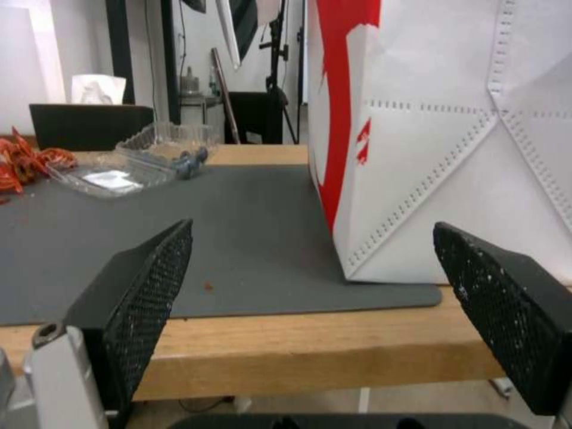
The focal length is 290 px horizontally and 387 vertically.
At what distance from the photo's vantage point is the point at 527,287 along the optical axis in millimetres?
79

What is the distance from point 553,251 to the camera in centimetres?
19.3

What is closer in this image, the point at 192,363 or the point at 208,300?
the point at 192,363

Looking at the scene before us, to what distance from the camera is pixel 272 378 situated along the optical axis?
0.499 feet

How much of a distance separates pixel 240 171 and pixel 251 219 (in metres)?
0.205

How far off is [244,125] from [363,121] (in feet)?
8.942

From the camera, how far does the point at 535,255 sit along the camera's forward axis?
0.194 metres

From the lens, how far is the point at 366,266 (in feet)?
0.645

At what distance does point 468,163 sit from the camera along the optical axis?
18.0cm

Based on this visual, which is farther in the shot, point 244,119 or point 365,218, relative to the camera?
point 244,119

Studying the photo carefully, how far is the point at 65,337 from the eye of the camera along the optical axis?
65 millimetres

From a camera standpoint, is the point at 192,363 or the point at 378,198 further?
the point at 378,198

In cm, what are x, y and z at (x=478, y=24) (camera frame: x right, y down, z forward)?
(10.9, -8.1, 16.3)

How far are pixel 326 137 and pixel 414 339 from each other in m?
0.142

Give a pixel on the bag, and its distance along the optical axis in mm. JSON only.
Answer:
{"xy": [447, 149], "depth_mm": 178}

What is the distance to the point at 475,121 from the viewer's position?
0.175 meters

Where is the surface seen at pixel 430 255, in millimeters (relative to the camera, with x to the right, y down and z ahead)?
(96, 20, 194)

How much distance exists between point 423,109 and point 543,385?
0.129 metres
